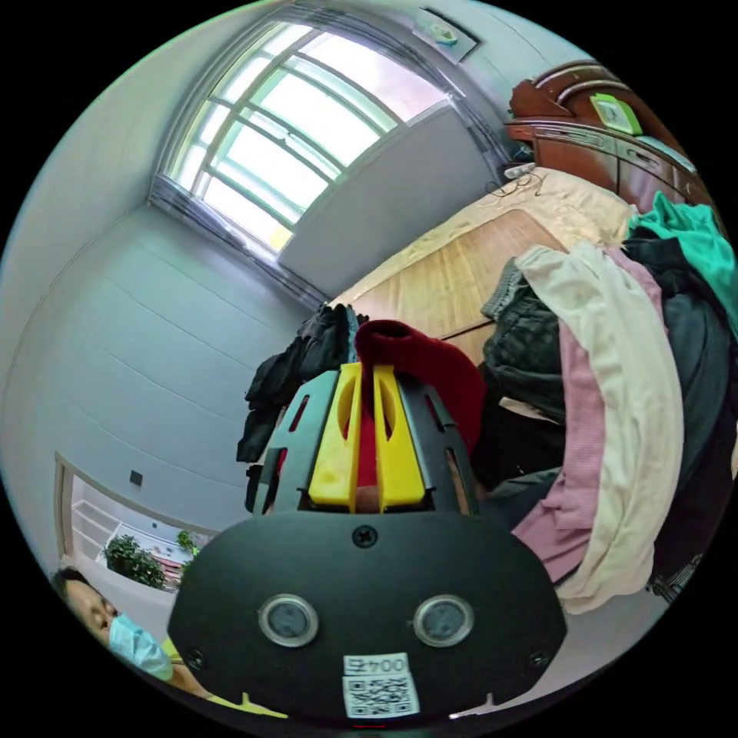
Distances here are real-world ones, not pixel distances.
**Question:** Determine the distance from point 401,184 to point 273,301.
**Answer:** The distance is about 2.16 meters.

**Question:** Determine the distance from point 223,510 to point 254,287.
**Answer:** The distance is about 2.70 meters.

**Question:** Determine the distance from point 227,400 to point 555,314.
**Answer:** The distance is about 2.54 meters.

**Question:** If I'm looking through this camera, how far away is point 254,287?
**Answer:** 2.51 meters or so.

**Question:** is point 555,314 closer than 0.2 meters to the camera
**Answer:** No

